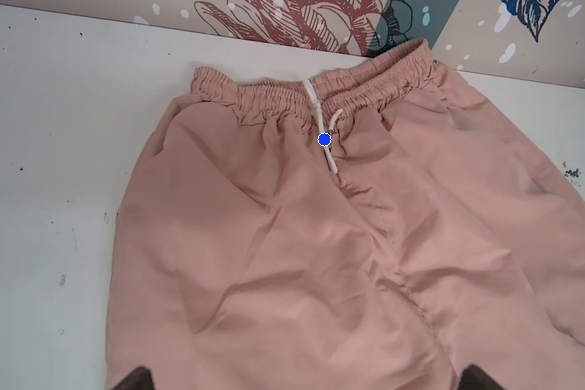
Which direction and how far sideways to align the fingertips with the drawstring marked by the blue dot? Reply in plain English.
26mm right to line up with the drawstring marked by the blue dot.
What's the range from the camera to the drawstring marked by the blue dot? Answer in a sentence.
It's about 337mm away.
